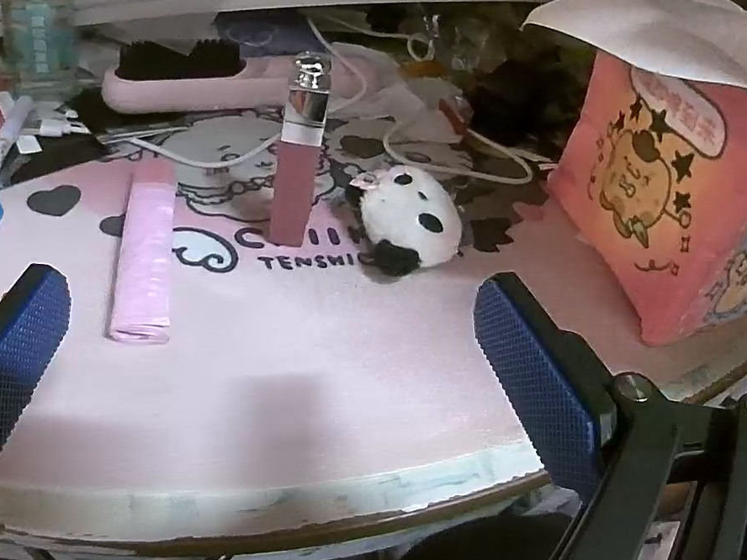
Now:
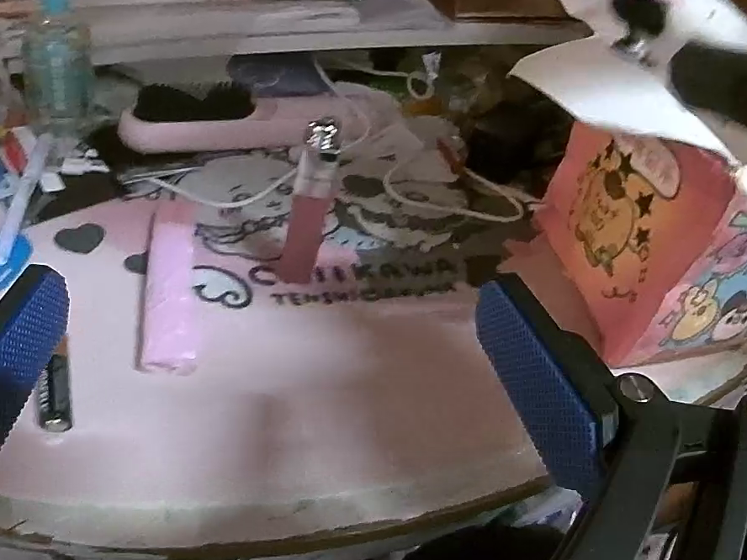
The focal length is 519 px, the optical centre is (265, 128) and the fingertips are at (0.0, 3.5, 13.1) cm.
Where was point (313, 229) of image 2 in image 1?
[305, 189]
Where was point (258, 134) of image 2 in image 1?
[246, 92]
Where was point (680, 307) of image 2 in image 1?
[726, 276]
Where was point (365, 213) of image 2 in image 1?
[363, 173]
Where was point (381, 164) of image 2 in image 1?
[380, 124]
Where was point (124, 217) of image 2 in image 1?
[102, 178]
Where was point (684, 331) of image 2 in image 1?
[727, 303]
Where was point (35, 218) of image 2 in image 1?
[8, 180]
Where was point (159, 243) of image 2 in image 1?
[136, 203]
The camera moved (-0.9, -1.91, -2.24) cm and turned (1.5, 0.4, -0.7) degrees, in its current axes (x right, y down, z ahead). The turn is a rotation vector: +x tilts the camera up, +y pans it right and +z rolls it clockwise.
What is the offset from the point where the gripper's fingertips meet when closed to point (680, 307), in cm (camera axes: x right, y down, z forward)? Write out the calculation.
Same point in image 1: (726, 276)
Lens distortion: too large to triangulate
Depth by eye ≈ 19.0 cm
Right of the camera ≈ 21.3 cm
Down from the camera ≈ 9.1 cm
From the fingertips = (right, down, depth) − fingertips = (21.3, 9.1, 19.0) − (0.0, 3.5, 13.1) = (21.3, 5.6, 5.9) cm
Is that point where the fingertips would close? no
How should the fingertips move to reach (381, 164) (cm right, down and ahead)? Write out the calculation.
Same point in image 1: (380, 124)
Lens distortion: small
Corrected for the turn = (380, 124) rotated by (-1.5, -0.4, 0.7) degrees = (376, 139)
Parallax in y = 139 − 164 = -25 px
Pixels from centre = 139 − 128 = 11 px
Depth = (focal length × move down − pixels from centre × move ahead) ÷ parallax = (519 × (-1.91) − 11 × (-2.24)) ÷ (-25) = (-991.29 − (-24.64)) ÷ (-25) = -966.65 ÷ (-25) = 38.7 cm
Right of the camera ≈ 8.8 cm
Down from the camera ≈ 2.7 cm
From the fingertips = (right, down, depth) − fingertips = (8.8, 2.7, 38.7) − (0.0, 3.5, 13.1) = (8.8, -0.8, 25.6) cm
Is that point where the fingertips would close? no
